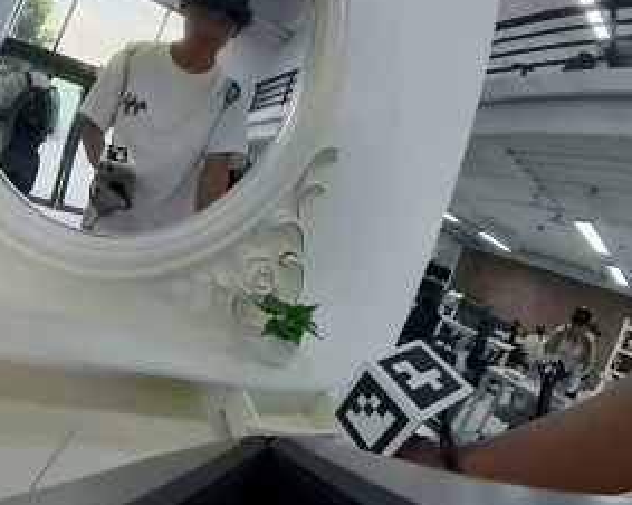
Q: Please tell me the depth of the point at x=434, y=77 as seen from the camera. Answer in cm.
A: Its depth is about 64.7 cm.
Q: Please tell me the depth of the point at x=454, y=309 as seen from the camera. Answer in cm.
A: Its depth is about 493.4 cm.
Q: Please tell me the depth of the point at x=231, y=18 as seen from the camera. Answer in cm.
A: Its depth is about 41.8 cm.
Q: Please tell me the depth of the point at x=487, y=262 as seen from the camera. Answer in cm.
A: Its depth is about 556.9 cm.
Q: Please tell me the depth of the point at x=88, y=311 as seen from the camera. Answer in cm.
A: Its depth is about 36.7 cm.
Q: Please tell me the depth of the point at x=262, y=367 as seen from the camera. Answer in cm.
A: Its depth is about 42.1 cm.
